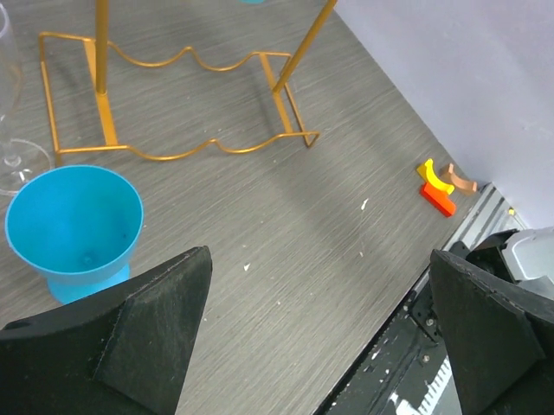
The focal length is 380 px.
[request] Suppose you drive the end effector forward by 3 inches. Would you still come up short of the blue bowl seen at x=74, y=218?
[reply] Yep
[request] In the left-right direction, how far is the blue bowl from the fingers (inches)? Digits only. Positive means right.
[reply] -8.6
